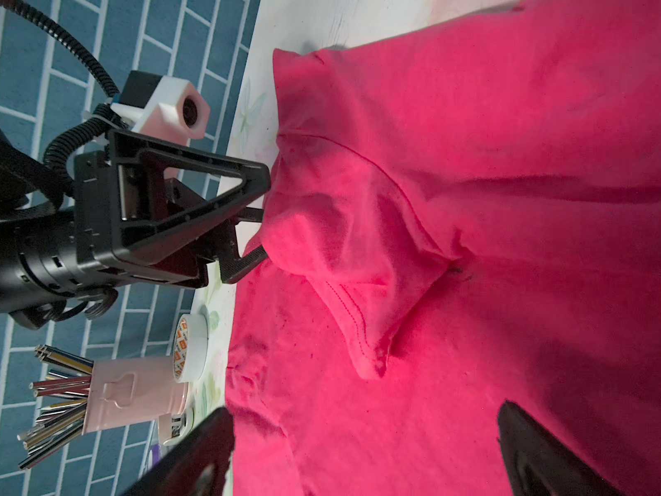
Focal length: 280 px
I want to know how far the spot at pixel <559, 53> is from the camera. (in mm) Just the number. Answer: 97
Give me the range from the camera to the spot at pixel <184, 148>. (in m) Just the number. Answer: 0.154
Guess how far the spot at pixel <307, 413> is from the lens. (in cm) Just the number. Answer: 20.1
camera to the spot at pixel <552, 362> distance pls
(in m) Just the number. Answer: 0.091
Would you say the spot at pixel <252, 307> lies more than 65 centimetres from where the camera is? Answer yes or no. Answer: no
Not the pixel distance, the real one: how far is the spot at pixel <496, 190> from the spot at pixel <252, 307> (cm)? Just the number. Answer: 24.8
